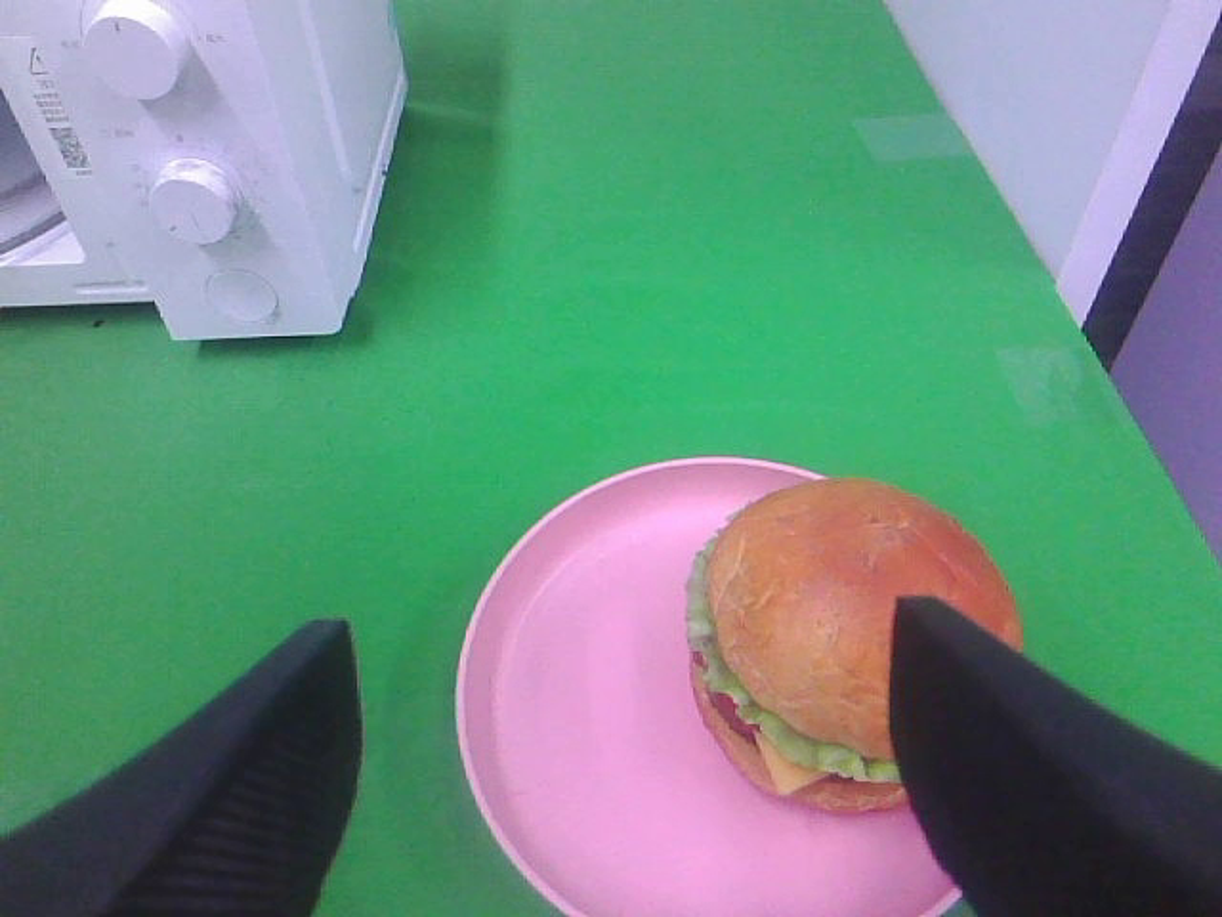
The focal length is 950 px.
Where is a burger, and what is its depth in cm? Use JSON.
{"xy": [831, 631], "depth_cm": 30.5}
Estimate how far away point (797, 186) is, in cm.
63.3
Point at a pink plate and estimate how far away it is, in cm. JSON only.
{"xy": [573, 707], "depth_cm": 38.8}
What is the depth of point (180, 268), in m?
0.484
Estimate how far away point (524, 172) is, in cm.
65.0
